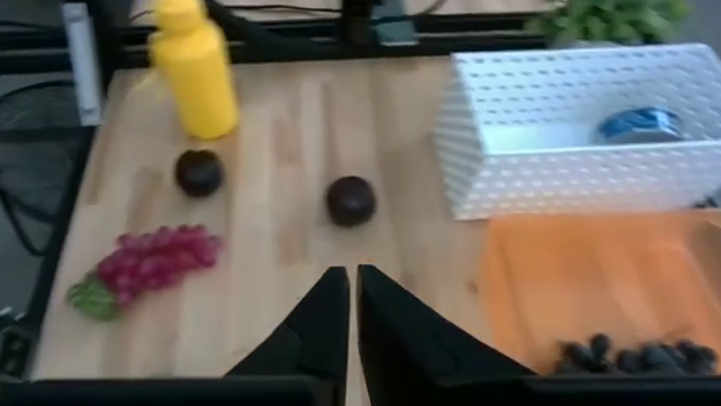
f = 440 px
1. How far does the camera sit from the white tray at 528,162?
0.414 meters.
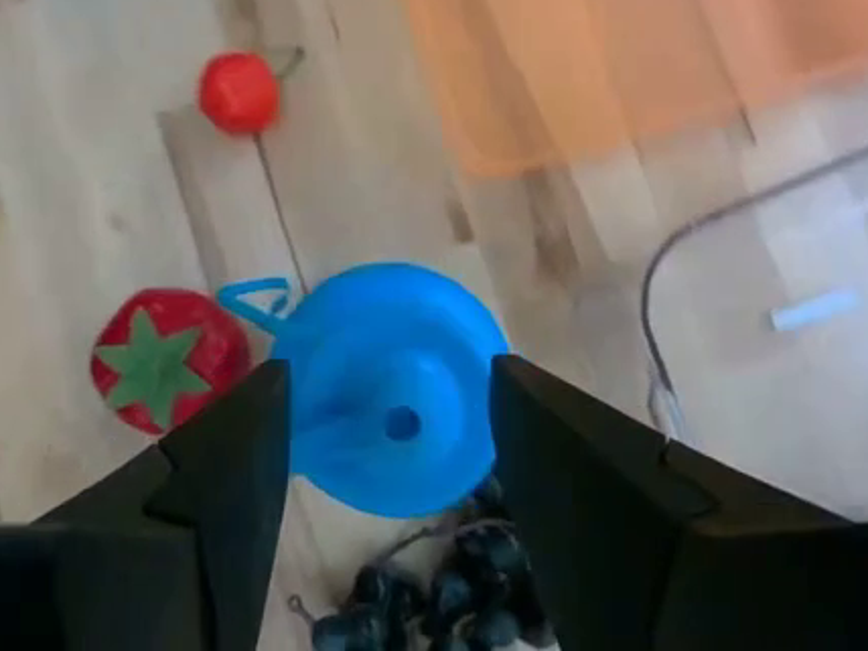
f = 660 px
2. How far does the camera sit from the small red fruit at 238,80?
0.298 meters.
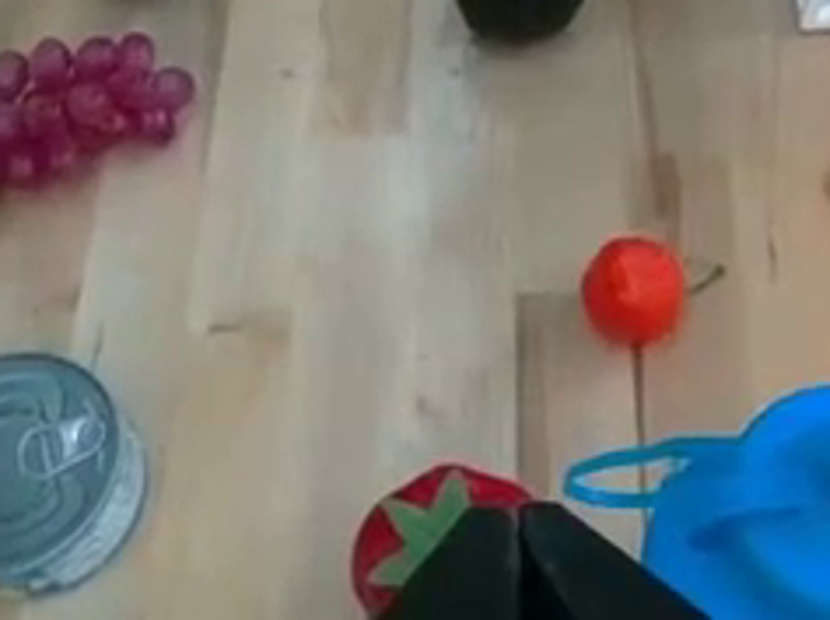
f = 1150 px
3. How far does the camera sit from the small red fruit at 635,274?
0.404 meters.
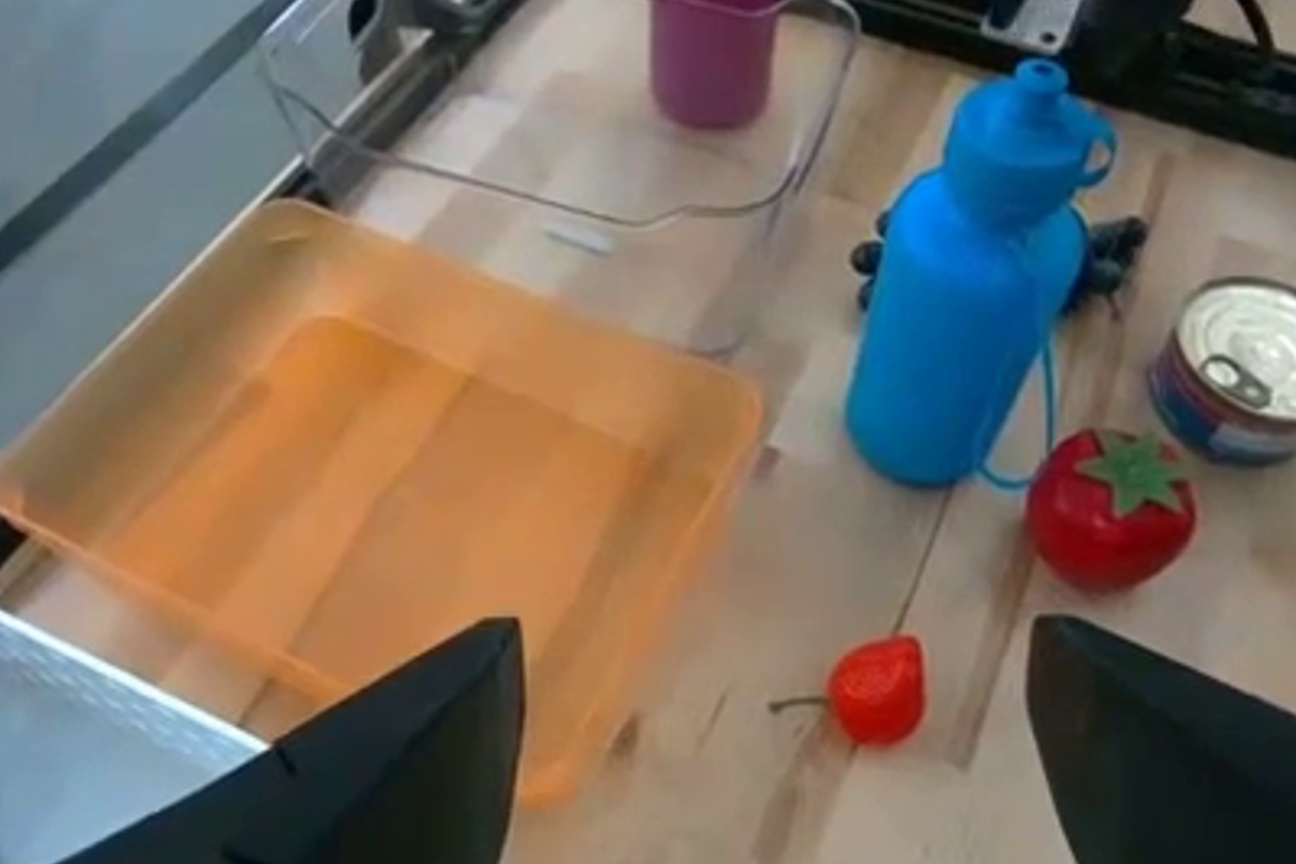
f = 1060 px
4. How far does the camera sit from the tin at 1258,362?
0.478 meters.
